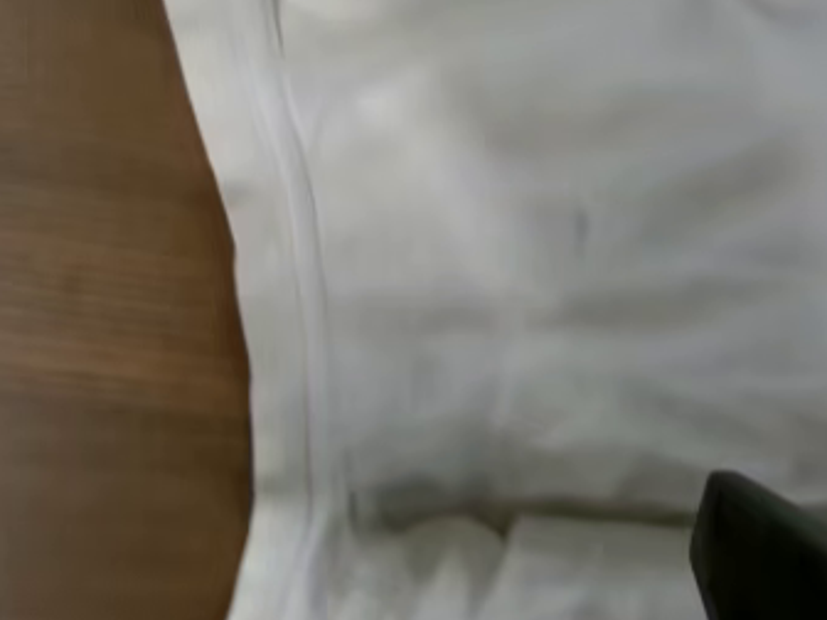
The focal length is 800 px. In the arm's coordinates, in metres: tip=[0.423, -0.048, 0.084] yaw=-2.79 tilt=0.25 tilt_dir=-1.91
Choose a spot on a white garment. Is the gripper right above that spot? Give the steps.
White garment: pixel (648, 45)
Going straight down, the gripper lands at: (257, 269)
Gap right in the image ≈ 0.092 m
Gap up in the image ≈ 0.051 m
Image right, in the arm's axes = (cos(yaw), sin(yaw)) = (cos(-2.79), sin(-2.79)) = (-0.939, -0.344)
Image up, in the arm's axes = (-sin(yaw), cos(yaw)) = (0.344, -0.939)
Move = gap right * image right + gap up * image up = 0.092 * (-0.939, -0.344) + 0.051 * (0.344, -0.939) = (-0.069, -0.080) m
New position = tip + move = (0.423, -0.048) + (-0.069, -0.080) = (0.354, -0.128) m
Distance to move = sqrt((-0.069)^2 + (-0.080)^2) = 0.106 m
Lined up (within 0.02 m)? 0.106 >= 0.02, so no
